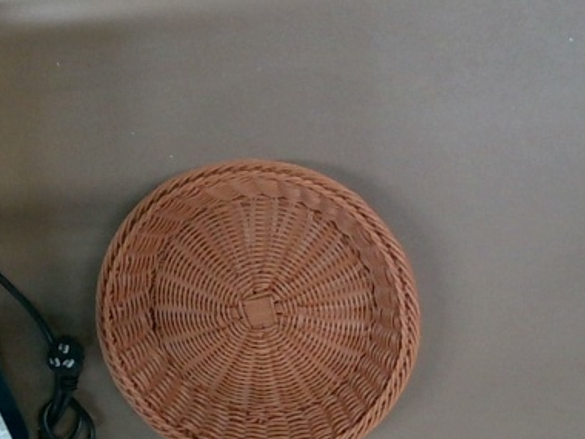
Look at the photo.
Give a pixel on the basket, and its distance along the optical axis in millimeters. It may not be in the frame, in which case answer unknown.
Answer: (256, 311), 574 mm
